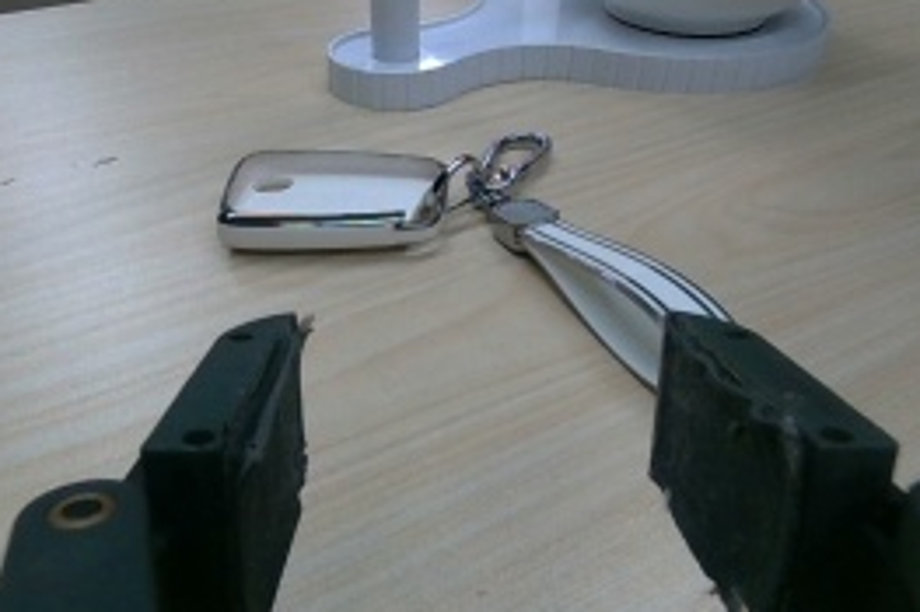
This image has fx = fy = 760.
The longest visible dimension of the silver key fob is 66 mm.
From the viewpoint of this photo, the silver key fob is 226 mm away.
